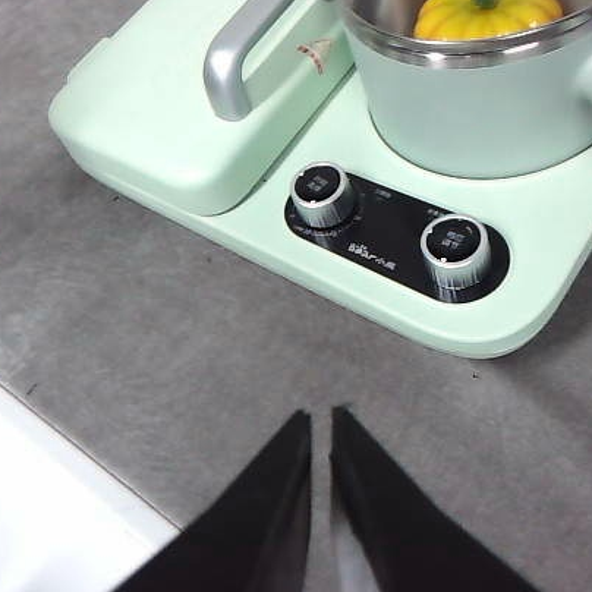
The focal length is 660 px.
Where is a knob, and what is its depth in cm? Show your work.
Position in the image: (321, 191)
Edges: (296, 207), (349, 184)
Apparent size = √((349 − 296)² + (207 − 184)²) = 58 px
Real size ≈ 3.1 cm
Distance = focal length × real size ÷ apparent size = 660 × 3.1 ÷ 58 = 35.3 cm
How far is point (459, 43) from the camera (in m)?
0.290
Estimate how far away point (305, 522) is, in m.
0.107
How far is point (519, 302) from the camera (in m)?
0.317
